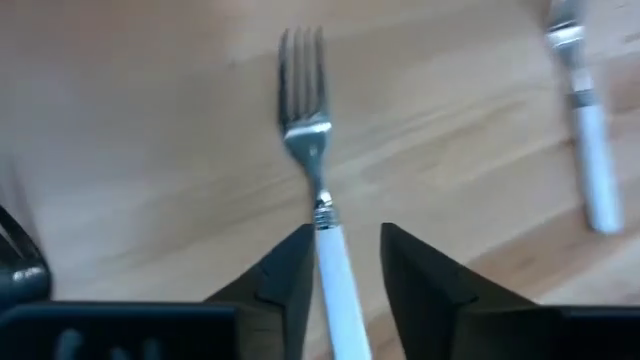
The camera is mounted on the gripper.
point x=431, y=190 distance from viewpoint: 0.176 m
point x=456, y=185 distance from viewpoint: 0.181 m
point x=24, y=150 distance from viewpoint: 0.121 m
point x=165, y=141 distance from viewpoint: 0.136 m
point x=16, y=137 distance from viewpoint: 0.120 m
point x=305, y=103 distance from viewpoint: 0.153 m
